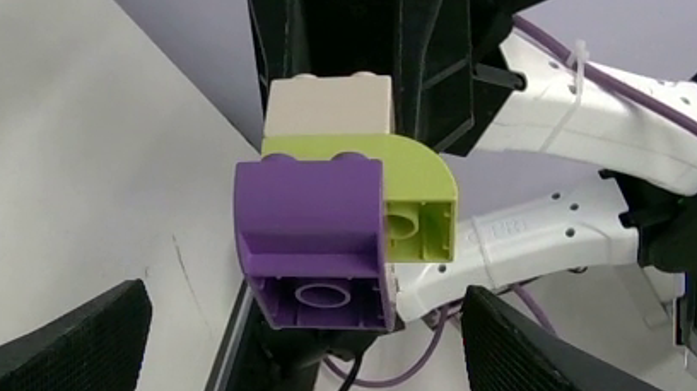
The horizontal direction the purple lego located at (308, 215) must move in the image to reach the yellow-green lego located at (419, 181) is right.
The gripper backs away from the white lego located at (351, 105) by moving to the left.
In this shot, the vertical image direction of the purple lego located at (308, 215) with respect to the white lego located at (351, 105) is down.
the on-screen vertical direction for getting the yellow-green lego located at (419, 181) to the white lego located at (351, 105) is up
